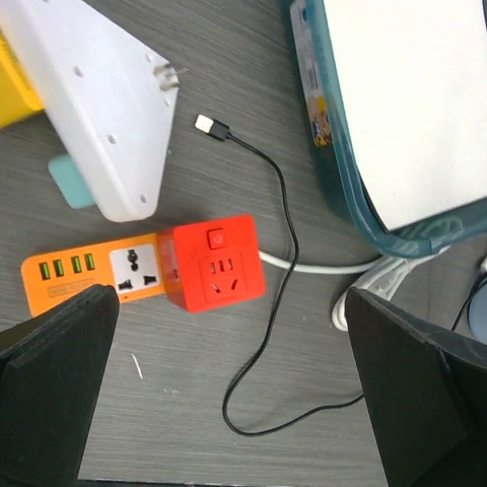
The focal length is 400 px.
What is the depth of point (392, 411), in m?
0.107
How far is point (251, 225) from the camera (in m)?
0.281
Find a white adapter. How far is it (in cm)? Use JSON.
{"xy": [107, 88], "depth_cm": 24.8}
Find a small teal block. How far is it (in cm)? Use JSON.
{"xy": [66, 175], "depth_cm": 28.4}
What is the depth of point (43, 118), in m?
0.306
